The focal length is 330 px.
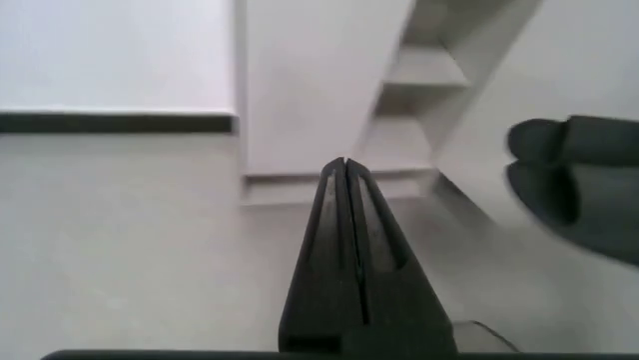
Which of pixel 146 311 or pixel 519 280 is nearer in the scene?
pixel 146 311

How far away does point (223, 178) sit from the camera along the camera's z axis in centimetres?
73.8

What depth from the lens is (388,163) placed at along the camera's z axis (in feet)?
2.259

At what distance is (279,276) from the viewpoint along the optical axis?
64.3 cm

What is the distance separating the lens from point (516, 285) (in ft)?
2.359

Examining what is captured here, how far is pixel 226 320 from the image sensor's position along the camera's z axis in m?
0.584

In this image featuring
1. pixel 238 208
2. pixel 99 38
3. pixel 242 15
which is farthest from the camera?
pixel 238 208

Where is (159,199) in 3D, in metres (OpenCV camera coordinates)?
(-0.333, 0.036, 0.689)

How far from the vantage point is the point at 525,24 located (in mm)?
449

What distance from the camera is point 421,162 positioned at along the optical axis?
701 mm

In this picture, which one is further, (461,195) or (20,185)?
(461,195)

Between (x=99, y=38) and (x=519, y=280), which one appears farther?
(x=519, y=280)

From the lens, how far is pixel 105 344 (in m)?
0.521

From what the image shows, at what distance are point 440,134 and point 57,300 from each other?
781mm

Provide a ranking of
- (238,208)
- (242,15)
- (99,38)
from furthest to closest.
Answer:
(238,208)
(99,38)
(242,15)

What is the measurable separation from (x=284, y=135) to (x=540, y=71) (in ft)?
1.268

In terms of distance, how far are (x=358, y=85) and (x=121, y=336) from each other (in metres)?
0.565

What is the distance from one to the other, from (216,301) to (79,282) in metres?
0.246

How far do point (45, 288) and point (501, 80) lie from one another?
0.849 metres

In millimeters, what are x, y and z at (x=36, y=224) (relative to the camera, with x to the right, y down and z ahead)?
(-541, 82, 622)

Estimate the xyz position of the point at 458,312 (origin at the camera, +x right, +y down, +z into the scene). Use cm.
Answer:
(29.7, 27.0, 66.7)

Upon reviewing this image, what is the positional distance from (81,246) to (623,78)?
2.926 feet

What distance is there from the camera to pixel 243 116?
1.525ft
